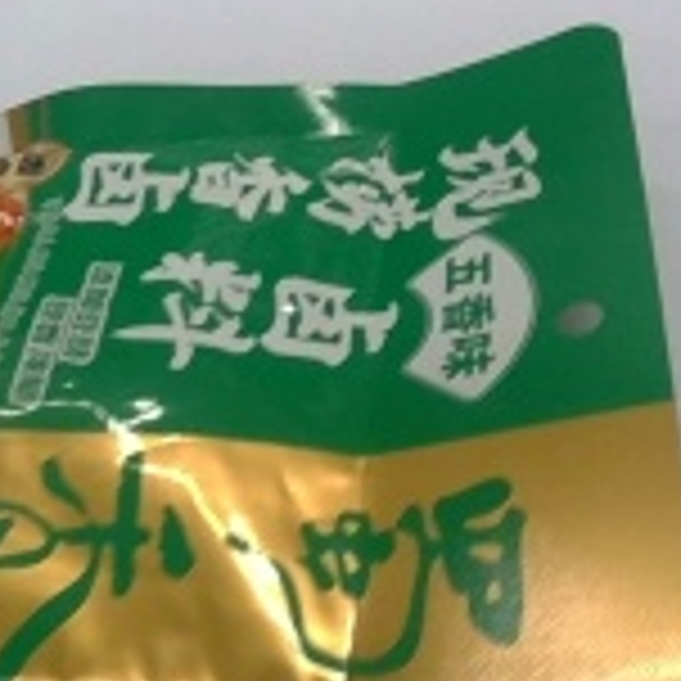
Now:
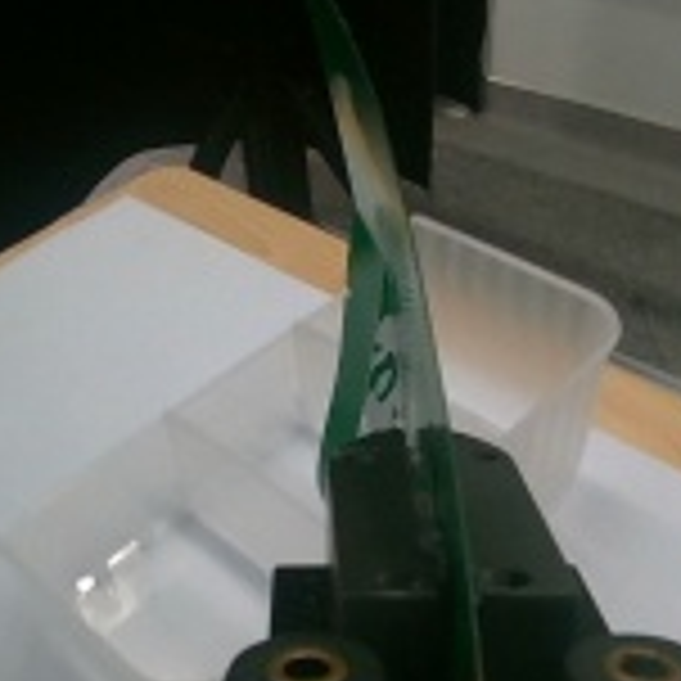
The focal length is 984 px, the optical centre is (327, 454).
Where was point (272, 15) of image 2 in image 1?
out of view
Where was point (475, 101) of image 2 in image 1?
out of view
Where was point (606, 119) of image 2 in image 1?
out of view
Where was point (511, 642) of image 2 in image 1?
on the gripper
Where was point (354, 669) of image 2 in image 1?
on the gripper
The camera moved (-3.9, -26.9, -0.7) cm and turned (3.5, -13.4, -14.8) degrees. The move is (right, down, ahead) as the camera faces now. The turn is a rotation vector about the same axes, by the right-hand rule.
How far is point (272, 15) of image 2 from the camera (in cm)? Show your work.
Match in image 1: out of view, so can't triangulate
Depth: about 152.1 cm
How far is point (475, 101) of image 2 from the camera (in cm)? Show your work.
Match in image 1: out of view, so can't triangulate
Depth: about 196.3 cm
